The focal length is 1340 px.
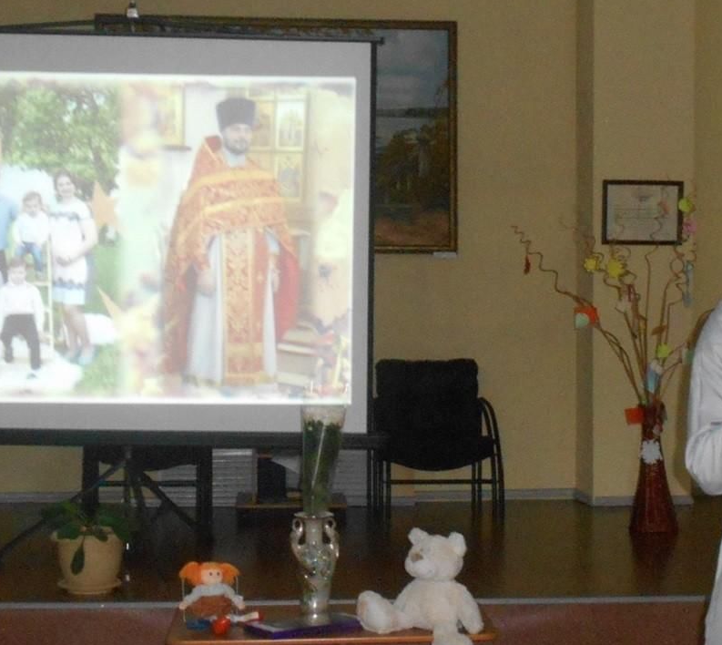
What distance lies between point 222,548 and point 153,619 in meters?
1.08

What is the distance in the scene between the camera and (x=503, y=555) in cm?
492

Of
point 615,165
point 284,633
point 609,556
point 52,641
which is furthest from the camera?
point 615,165

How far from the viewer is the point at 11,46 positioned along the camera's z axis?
4527mm

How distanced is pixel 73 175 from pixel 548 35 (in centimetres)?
317

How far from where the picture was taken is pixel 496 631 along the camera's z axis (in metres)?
3.43

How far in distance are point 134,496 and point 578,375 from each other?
2504 millimetres

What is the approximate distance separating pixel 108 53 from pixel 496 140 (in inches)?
109

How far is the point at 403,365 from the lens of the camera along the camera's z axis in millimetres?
6263

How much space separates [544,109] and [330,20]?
1167 mm

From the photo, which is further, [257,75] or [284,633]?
[257,75]

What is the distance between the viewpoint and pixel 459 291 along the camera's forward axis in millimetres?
6837

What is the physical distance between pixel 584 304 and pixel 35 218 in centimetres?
252

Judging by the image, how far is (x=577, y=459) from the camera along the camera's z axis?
688 cm

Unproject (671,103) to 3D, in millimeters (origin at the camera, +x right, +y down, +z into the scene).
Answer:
(1523, -1074, 6568)

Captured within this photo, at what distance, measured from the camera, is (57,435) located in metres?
4.40

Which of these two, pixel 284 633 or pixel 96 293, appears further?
pixel 96 293

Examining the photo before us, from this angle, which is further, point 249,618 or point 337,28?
point 337,28

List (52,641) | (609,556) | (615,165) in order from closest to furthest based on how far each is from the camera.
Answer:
(52,641) → (609,556) → (615,165)

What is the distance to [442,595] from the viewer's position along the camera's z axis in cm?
337

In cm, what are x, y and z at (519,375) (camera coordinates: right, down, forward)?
(81, 27, 686)

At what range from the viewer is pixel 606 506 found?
259 inches

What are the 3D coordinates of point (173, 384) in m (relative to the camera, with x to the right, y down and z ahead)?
(-0.61, 0.20, 4.43)
